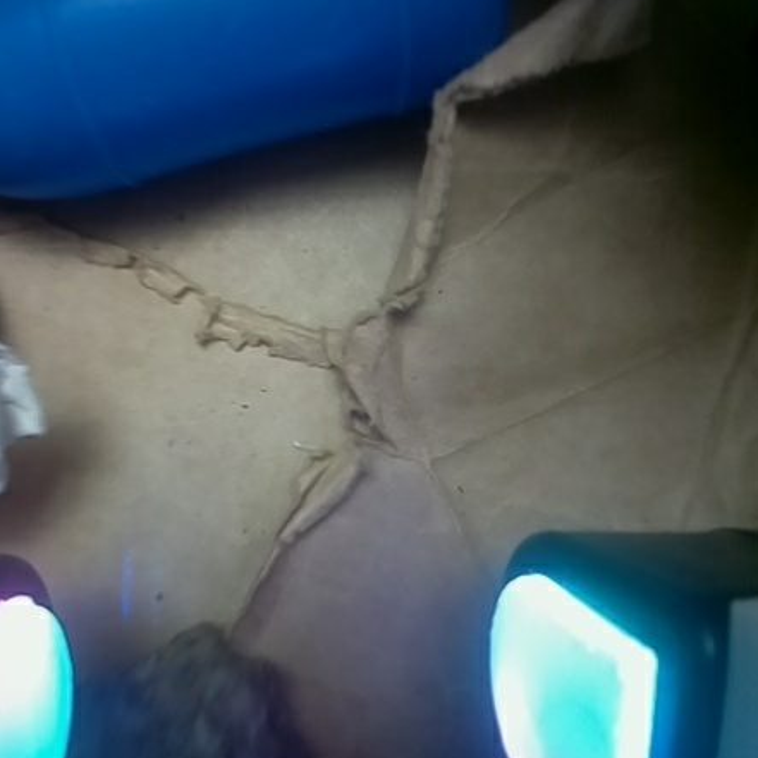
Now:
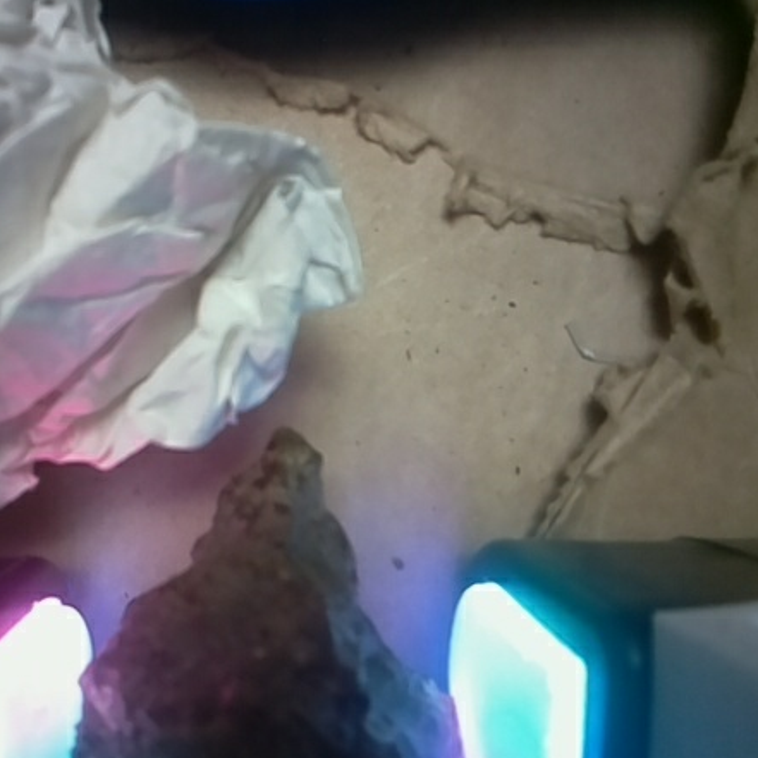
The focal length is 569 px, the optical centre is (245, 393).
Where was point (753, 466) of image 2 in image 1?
[432, 540]
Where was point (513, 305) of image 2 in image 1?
[246, 407]
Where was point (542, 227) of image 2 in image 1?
[269, 349]
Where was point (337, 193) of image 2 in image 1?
[25, 367]
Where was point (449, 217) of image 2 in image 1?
[203, 343]
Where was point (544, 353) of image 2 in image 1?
[266, 447]
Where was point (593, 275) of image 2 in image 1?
[308, 385]
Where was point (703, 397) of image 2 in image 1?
[387, 484]
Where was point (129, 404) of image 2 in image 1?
out of view
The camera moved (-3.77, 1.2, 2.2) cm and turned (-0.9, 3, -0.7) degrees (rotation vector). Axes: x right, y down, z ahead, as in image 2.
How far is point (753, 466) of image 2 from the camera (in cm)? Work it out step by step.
Same point in image 1: (432, 540)
Lens distortion: too large to triangulate
Depth by eye ≈ 6.2 cm
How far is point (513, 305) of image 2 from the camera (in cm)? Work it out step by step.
Same point in image 1: (246, 407)
Lens distortion: small
Without the rotation = (246, 407) rotated by (0.9, -3, 0.7) degrees = (216, 398)
Parallax in x = 216 - 513 = -297 px
Pixels from centre = 216 - 245 = -29 px
Depth = (focal length × move right - pixels from centre × move ahead) / parallax = (569 × (-3.77) - (-29) × 2.2) / (-297) = (-2145.13 - (-63.8)) / (-297) = -2081.33 / (-297) = 7.0 cm
